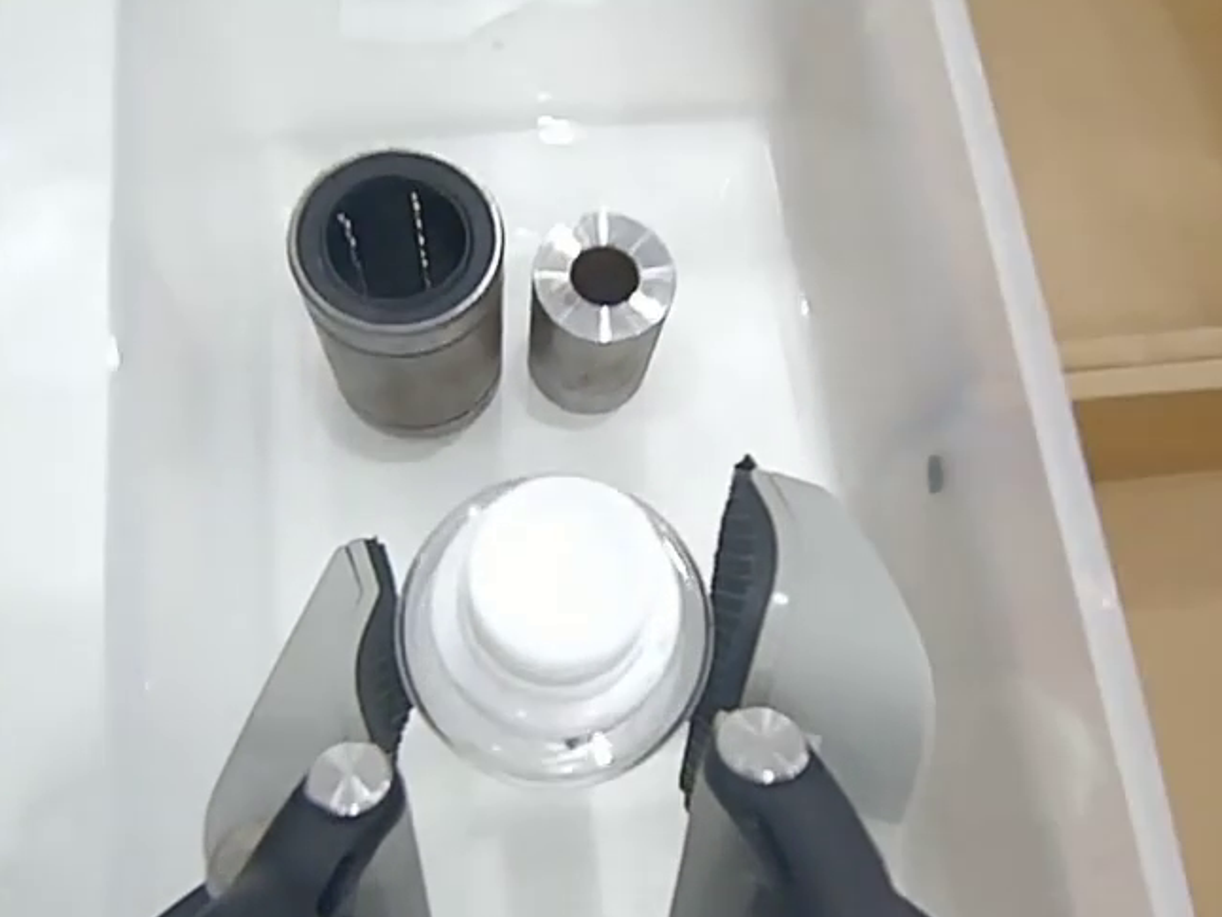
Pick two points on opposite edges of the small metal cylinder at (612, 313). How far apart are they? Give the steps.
True size ≈ 3.5 cm
Opposite edges: (532, 309), (668, 317)
Size in pixels = √((668 − 532)² + (317 − 309)²) = 136 px
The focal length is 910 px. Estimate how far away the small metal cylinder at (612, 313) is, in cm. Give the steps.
Depth = focal length × true size / size in pixels = 910 × 3.5 / 136 = 23.4 cm
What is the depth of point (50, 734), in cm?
24.7
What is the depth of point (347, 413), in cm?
27.5
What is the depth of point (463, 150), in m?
0.300
